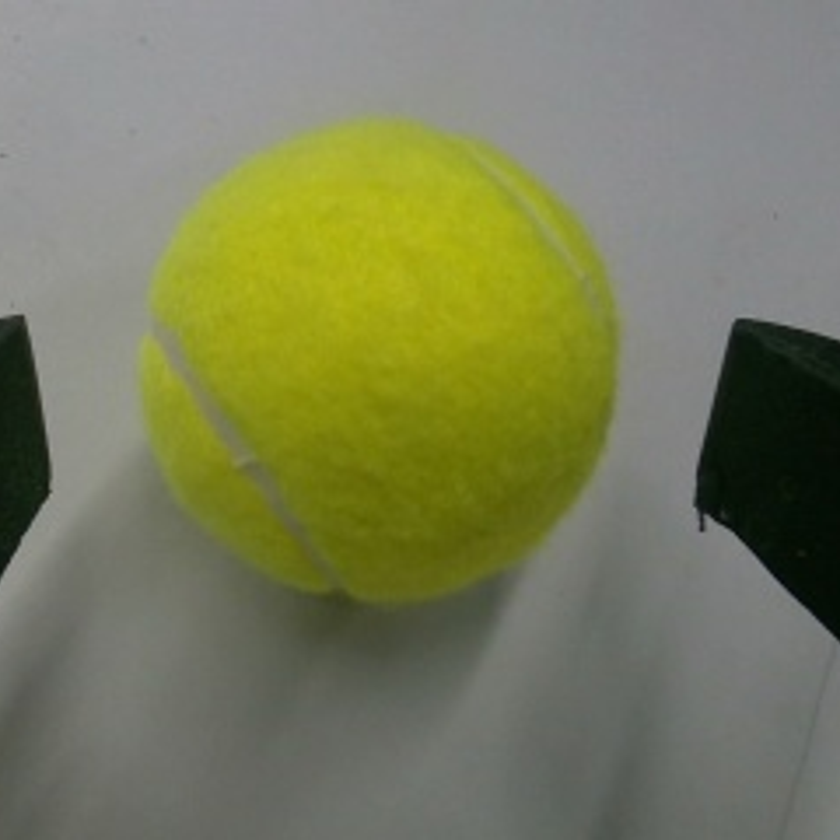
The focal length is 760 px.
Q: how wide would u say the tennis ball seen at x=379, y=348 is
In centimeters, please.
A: roughly 5.6 centimeters
